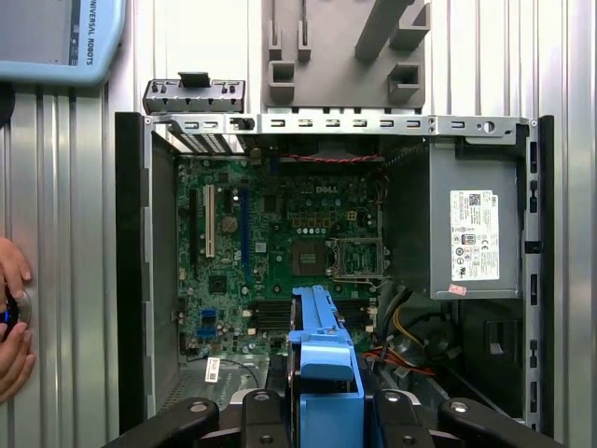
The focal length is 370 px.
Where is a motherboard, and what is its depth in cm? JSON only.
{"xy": [266, 229], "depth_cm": 44.9}
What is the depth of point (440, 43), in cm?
47.8
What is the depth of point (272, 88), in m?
0.427
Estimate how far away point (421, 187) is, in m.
0.335
